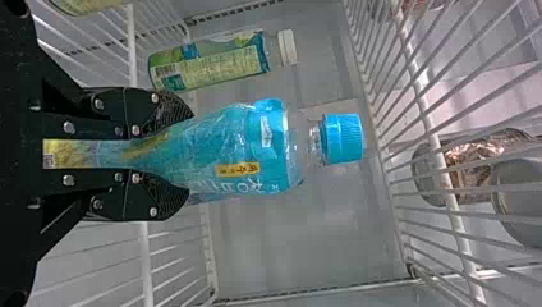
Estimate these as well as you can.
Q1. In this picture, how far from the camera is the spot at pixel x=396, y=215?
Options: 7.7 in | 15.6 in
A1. 15.6 in

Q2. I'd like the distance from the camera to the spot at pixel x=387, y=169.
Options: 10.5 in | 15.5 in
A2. 15.5 in

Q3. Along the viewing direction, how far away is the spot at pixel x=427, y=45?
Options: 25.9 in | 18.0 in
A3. 18.0 in

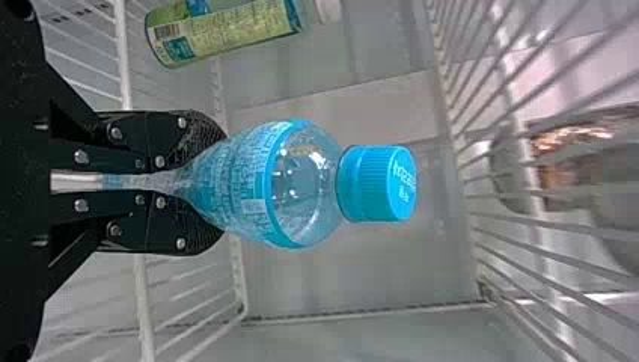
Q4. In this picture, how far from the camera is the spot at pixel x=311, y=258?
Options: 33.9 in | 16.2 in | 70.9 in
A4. 16.2 in

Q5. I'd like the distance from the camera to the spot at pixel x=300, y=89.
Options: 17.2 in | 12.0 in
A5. 17.2 in

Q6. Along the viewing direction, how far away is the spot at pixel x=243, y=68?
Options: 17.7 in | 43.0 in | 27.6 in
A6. 17.7 in

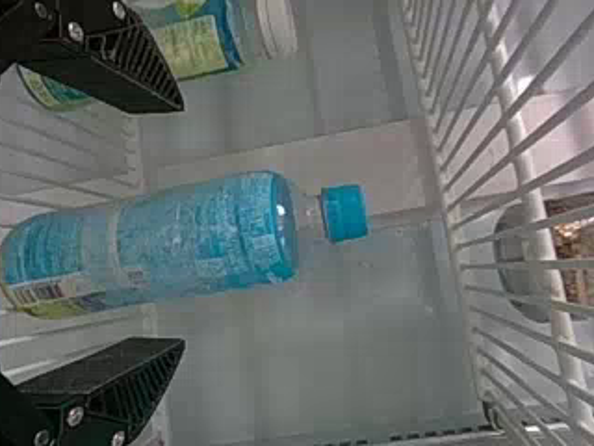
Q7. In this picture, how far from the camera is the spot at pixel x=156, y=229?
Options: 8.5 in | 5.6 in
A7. 8.5 in

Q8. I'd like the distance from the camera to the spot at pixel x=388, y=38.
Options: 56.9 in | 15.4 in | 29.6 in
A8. 15.4 in

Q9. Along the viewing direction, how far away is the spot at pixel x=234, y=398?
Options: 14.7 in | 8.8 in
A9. 14.7 in

